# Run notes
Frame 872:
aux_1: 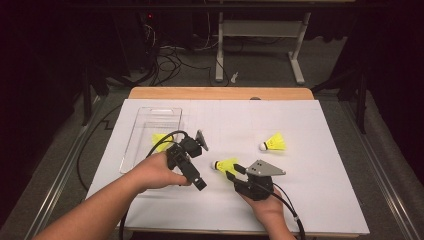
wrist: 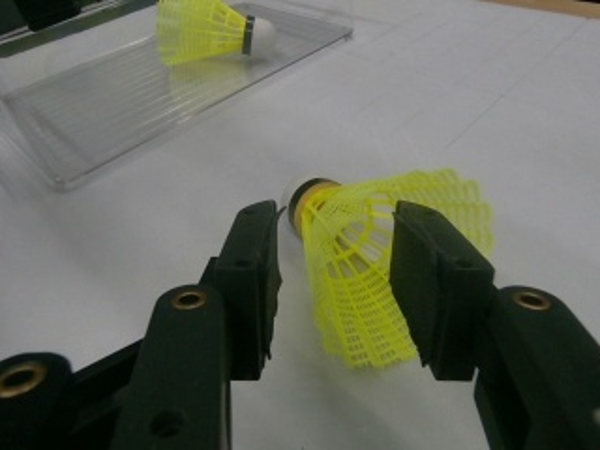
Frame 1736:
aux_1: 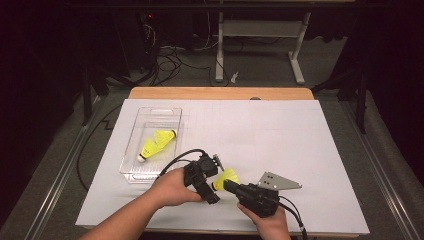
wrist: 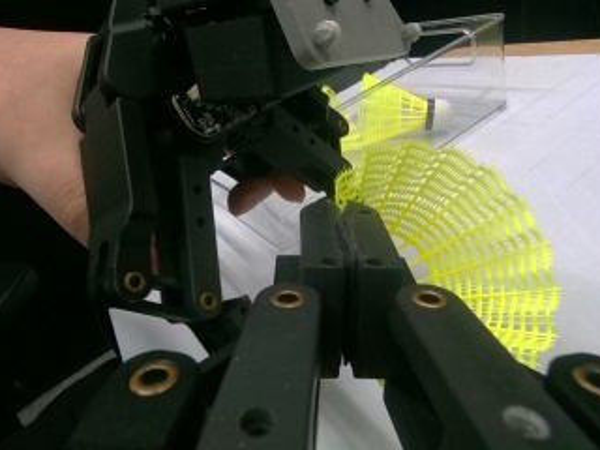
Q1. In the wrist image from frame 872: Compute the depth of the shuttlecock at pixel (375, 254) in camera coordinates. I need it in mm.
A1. roughly 162mm

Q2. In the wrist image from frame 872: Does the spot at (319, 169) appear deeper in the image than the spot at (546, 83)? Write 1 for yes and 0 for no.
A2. 0

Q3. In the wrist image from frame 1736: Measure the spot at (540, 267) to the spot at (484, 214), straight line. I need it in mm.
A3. roughly 31mm

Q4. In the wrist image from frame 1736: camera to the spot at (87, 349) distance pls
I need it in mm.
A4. roughly 1192mm

